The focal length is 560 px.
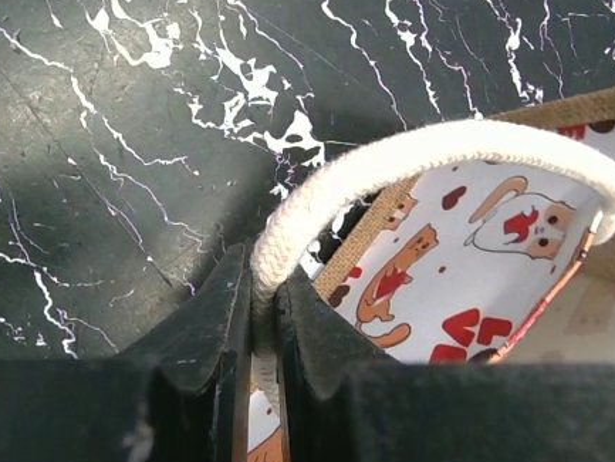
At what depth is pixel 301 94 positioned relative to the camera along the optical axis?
0.292m

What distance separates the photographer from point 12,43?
0.750 feet

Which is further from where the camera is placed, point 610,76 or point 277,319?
point 610,76

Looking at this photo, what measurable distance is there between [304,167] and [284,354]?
223 mm

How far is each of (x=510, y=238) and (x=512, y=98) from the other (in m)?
0.190

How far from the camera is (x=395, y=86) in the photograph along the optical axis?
0.317m

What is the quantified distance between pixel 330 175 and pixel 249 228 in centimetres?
17.5

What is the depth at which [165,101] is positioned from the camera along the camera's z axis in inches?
10.28

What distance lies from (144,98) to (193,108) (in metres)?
0.025

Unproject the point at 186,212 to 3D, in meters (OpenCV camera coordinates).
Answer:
(-0.060, -0.009, 0.272)

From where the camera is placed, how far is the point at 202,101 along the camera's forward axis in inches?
10.59

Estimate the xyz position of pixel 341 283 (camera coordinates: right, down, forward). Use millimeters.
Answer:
(15, 24, 261)

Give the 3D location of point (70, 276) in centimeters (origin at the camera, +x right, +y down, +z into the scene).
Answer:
(-10.9, 2.1, 25.2)

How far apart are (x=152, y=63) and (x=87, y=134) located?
4.6cm

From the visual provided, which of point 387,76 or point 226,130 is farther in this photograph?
point 387,76

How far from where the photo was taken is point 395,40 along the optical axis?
31.3 cm

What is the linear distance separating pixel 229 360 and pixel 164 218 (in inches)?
7.83

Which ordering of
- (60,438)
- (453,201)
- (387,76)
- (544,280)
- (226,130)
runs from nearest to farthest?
(60,438)
(544,280)
(453,201)
(226,130)
(387,76)

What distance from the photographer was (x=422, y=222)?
0.798 ft

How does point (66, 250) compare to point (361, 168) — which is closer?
point (361, 168)

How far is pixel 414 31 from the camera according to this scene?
12.52 inches

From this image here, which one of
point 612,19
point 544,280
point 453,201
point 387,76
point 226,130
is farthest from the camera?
point 612,19

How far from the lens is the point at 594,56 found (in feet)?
1.259
